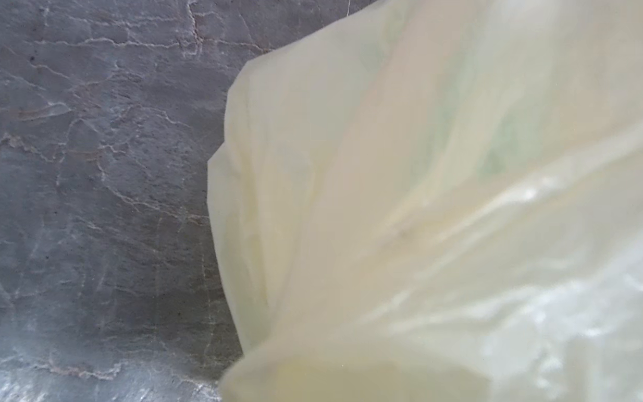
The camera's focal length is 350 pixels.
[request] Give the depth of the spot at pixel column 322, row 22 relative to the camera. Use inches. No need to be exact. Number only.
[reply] 6
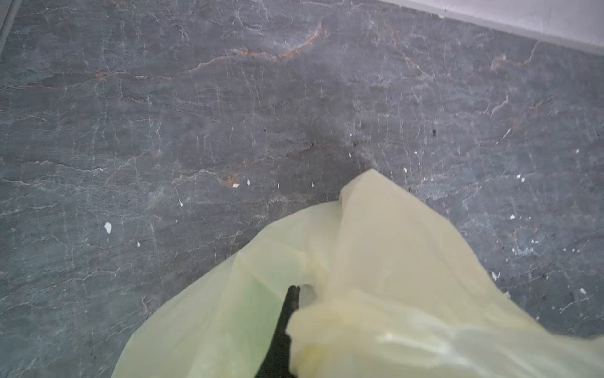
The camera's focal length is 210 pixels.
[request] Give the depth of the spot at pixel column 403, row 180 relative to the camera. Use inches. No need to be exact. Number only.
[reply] 10
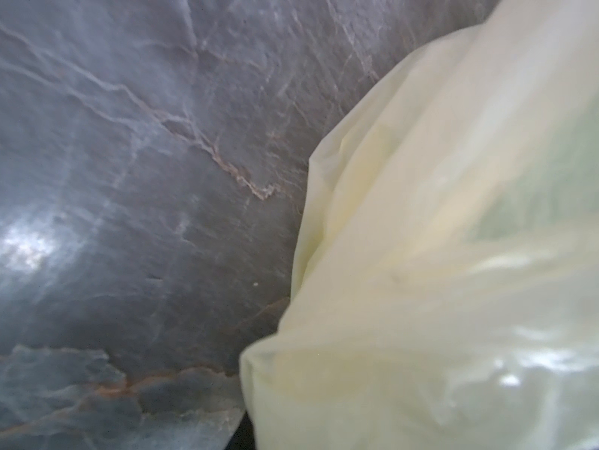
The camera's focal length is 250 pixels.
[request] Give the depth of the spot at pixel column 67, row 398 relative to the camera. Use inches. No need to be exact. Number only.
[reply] 3
